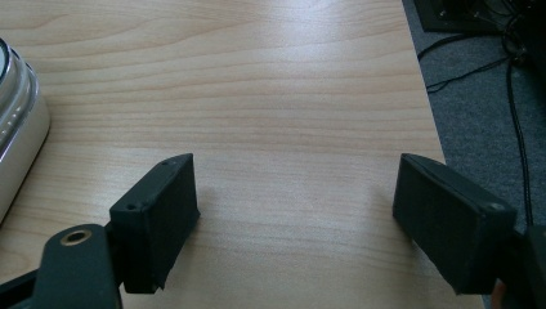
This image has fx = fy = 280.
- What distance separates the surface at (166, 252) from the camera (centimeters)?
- Roughly 7.0 cm.
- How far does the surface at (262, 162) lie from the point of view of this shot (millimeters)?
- Roughly 113 mm.
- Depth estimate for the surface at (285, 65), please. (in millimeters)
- I'd estimate 139 mm.
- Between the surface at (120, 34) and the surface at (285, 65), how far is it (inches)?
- 3.6 in
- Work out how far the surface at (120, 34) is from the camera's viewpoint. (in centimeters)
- It's roughly 15.1 cm from the lens.
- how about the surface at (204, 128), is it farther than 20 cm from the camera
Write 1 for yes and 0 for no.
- 0
